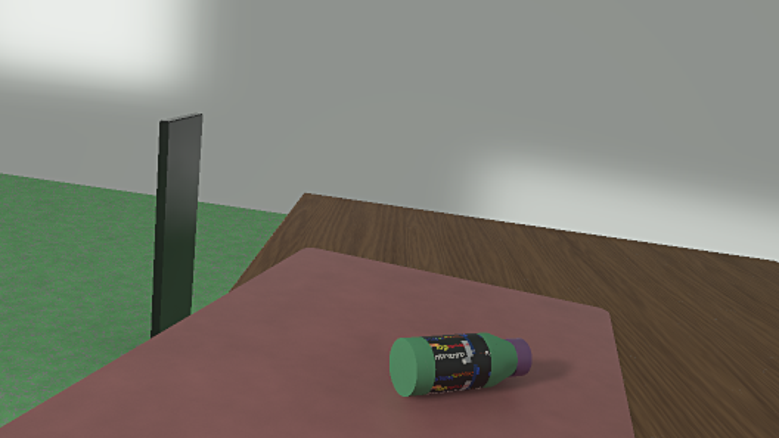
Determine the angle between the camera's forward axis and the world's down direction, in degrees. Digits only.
78

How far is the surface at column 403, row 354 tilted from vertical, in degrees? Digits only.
0

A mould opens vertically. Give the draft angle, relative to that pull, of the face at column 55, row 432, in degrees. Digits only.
90

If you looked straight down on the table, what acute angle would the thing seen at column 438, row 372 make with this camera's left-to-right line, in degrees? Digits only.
26

